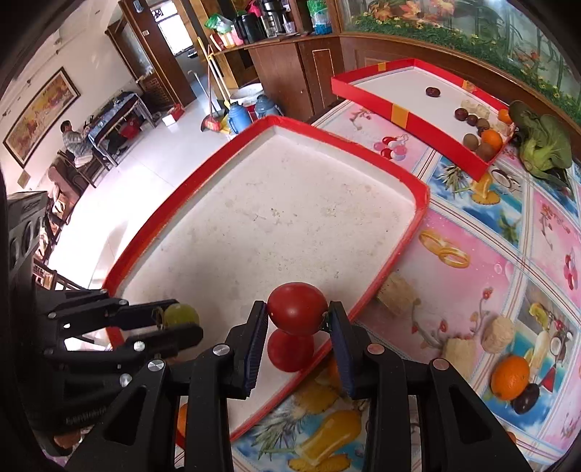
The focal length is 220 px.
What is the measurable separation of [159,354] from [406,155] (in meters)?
0.294

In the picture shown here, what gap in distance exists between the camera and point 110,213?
5.705 feet

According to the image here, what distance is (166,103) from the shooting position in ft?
8.506

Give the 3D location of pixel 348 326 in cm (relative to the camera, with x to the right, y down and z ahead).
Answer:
(2.3, 3.4, 9.4)

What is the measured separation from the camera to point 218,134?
5.901 ft

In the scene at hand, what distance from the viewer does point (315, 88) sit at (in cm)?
111.9

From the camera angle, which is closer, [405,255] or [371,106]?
[405,255]

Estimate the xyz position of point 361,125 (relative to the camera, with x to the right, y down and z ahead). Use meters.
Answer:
(0.085, -0.162, 0.249)

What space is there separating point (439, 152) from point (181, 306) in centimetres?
30.5

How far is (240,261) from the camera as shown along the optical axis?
0.189m

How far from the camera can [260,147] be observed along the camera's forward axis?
0.814ft

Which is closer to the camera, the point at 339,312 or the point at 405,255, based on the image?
the point at 339,312

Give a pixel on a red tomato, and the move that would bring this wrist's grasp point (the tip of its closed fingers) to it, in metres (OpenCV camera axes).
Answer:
[297, 308], offset (-0.001, -0.007, -0.021)

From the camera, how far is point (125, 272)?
0.630ft

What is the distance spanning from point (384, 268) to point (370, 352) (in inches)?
3.29

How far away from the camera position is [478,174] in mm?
176

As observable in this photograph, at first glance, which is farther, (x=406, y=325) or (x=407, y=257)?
(x=407, y=257)

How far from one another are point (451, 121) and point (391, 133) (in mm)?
110

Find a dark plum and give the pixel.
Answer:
(526, 399)

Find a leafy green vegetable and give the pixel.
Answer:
[543, 145]
